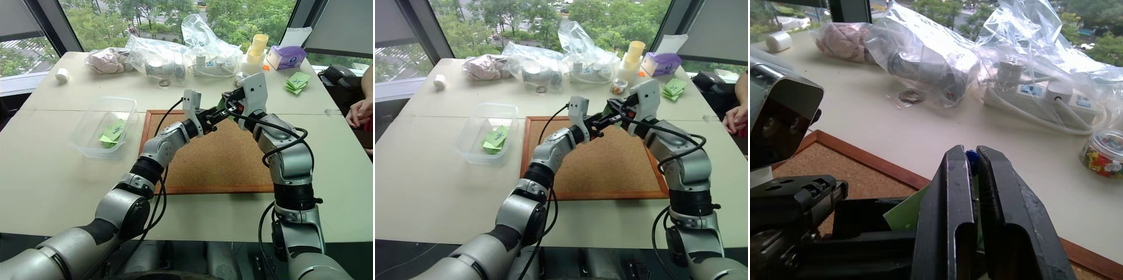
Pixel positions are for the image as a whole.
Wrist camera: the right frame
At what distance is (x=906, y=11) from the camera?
1.413 feet

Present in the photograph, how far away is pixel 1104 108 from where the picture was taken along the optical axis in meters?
0.306

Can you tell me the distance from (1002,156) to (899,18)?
0.425 m

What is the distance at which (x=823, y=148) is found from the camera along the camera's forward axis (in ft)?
0.947

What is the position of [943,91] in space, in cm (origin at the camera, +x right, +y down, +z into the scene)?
(1.2, -7.9, 37.6)

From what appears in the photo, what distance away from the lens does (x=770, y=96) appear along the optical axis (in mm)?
87

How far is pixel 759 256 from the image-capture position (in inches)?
3.23

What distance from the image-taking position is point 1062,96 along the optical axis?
313mm

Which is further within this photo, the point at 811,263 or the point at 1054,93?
the point at 1054,93

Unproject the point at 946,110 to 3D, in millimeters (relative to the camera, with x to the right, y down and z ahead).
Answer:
(17, -48, 379)

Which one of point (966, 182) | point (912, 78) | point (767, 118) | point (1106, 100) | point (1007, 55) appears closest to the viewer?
point (966, 182)

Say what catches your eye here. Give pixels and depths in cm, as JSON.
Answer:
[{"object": "blue pushpin", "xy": [971, 156], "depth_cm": 8.9}]

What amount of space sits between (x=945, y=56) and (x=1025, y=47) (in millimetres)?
122

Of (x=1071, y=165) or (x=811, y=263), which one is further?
(x=1071, y=165)

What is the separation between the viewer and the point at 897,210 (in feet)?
0.347

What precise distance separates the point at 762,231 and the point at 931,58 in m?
0.338

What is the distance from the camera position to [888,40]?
16.26 inches

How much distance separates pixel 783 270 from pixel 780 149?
5.2 cm
